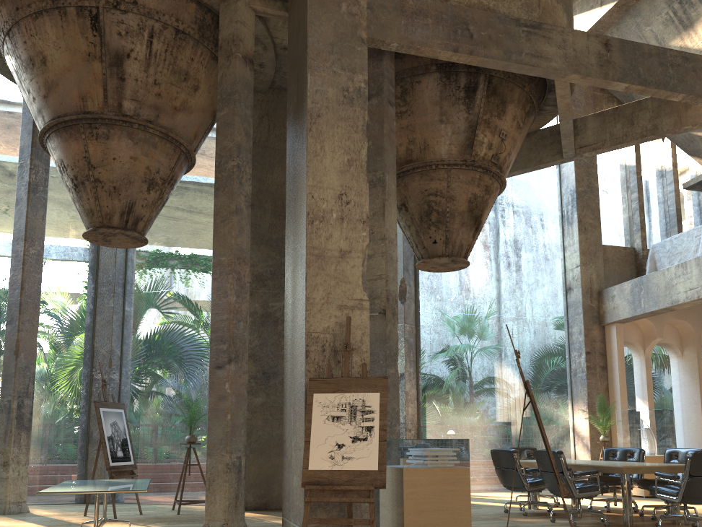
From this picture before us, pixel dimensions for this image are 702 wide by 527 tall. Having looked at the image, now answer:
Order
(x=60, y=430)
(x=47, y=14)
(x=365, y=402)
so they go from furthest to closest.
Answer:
(x=60, y=430), (x=47, y=14), (x=365, y=402)

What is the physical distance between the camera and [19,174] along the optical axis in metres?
9.86

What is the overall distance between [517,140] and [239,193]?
14.9 feet

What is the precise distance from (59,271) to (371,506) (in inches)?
839

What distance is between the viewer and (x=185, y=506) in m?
9.42

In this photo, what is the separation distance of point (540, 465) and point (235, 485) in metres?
3.75

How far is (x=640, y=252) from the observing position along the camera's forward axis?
44.6ft

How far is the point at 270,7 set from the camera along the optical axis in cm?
838

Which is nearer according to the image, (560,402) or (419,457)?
(419,457)

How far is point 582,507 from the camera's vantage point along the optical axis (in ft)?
30.1

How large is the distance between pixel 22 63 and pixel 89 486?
529cm

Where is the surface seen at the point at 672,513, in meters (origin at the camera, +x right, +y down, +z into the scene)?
(3.86, 2.98, 7.29)

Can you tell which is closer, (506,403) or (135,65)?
(135,65)

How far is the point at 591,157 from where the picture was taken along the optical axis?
13.9 m

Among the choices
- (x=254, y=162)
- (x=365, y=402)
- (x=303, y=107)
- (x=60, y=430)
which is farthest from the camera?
(x=60, y=430)

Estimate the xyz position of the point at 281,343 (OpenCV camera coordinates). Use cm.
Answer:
(-105, 120, 943)

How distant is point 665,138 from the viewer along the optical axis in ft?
48.2

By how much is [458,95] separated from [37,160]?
6.32m

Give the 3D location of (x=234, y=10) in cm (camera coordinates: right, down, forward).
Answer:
(-142, -303, 815)

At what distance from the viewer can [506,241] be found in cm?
5626

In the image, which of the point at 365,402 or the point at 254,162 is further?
the point at 254,162

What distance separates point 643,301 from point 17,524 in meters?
10.8

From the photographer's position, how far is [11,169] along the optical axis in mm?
42334
